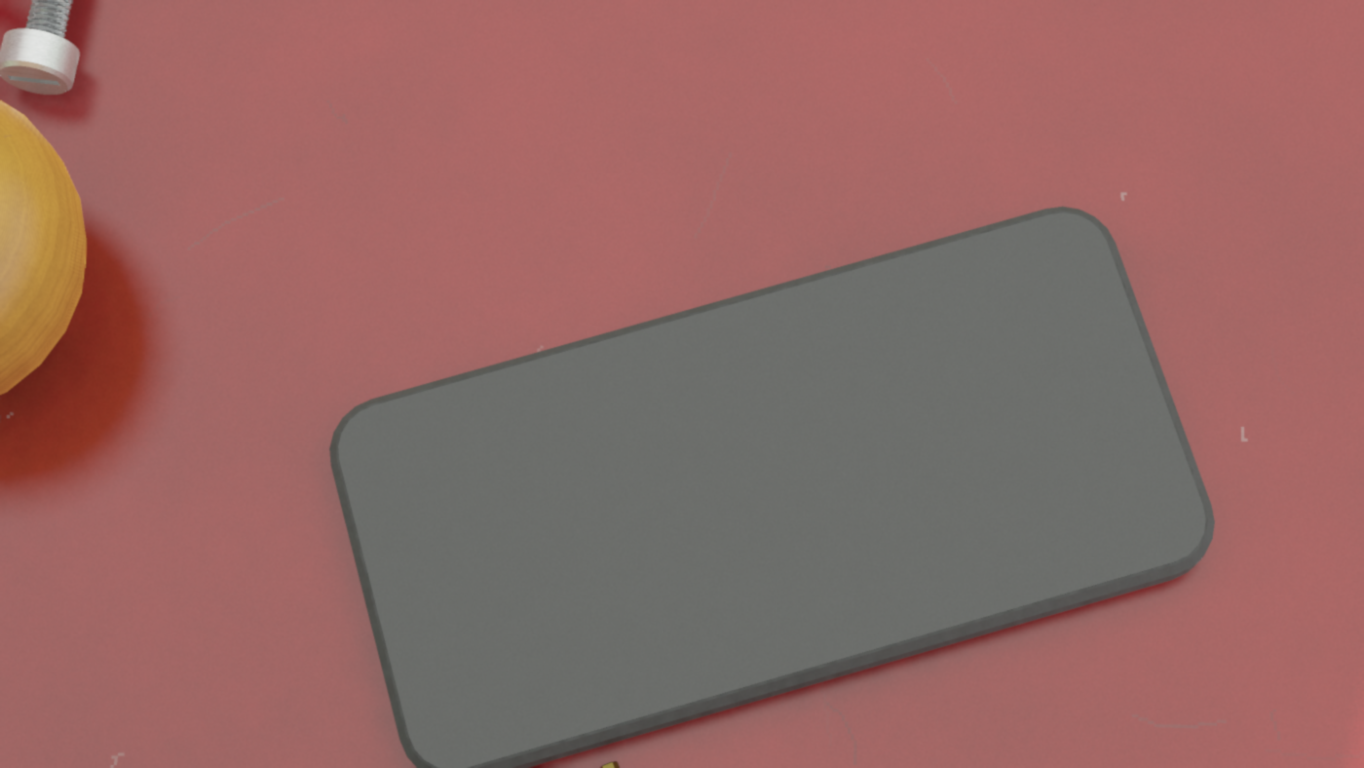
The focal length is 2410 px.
measured depth of pixel (959, 414) ... 45.9 centimeters.
the phone at pixel (766, 493) camera depth ... 45.6 centimeters.
3D distance between pixel (931, 485) and pixel (712, 430) ... 4.3 centimeters.
pixel (956, 450) z distance from camera ... 45.7 centimeters.
